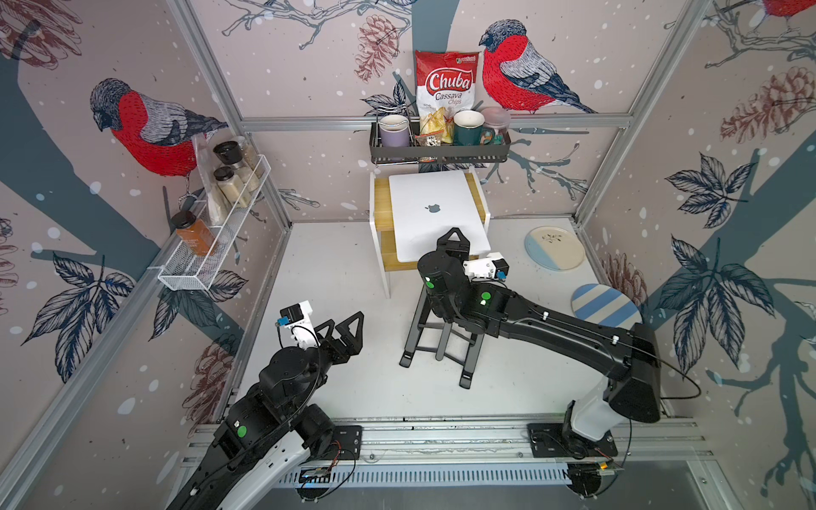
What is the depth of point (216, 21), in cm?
76.3
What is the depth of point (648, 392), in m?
0.402
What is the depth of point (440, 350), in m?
0.861
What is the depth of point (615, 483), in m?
0.687
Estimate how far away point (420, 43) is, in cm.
82.3
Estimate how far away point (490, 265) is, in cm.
62.8
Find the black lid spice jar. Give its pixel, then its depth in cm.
(230, 153), 79.1 cm
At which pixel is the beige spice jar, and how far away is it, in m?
(230, 185), 0.771 m
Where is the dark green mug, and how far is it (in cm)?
(468, 126), 81.0 cm
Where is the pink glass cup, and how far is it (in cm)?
(498, 118), 86.1 cm
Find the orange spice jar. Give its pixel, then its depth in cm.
(191, 230), 66.4 cm
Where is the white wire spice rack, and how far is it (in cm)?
(202, 253), 66.4 cm
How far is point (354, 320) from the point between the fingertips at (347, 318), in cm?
6.3
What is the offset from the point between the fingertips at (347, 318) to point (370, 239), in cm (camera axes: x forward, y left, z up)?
9.2, -3.5, 17.6
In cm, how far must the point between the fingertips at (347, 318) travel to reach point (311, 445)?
26.0
